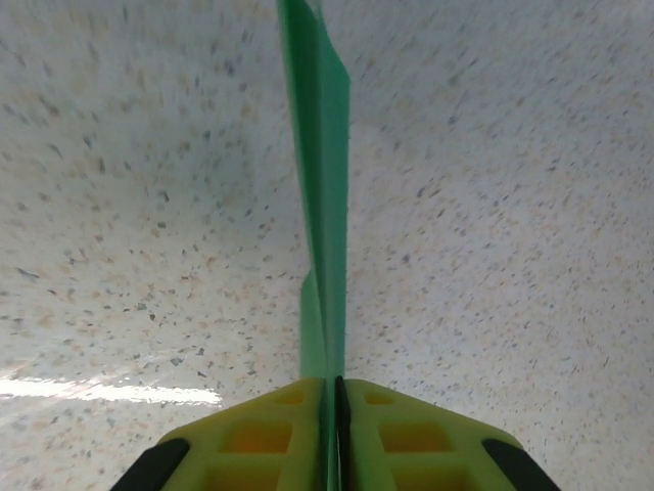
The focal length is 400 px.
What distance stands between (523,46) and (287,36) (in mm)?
121

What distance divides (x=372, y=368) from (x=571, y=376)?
0.158m

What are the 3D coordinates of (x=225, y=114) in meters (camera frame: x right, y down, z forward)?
(-0.038, -0.050, 0.147)

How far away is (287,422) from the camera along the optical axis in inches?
2.70

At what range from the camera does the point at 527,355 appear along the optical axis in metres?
0.242

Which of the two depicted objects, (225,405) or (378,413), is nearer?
(378,413)

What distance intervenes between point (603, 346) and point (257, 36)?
0.945 ft

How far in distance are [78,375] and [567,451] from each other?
0.310m

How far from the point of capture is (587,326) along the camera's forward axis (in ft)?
0.853

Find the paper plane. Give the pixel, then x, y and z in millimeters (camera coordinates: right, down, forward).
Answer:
(325, 153), at (-1, -40, 166)

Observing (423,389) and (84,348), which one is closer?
(84,348)

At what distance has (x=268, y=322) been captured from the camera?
0.560 ft

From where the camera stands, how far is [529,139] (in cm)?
20.8

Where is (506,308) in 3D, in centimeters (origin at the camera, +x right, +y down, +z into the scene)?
(10.1, 3.3, 22.6)

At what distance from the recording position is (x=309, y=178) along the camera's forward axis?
0.167 meters

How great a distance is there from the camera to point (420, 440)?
0.070 m

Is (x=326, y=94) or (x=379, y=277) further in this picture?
(x=379, y=277)

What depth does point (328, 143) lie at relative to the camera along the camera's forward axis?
0.165 meters
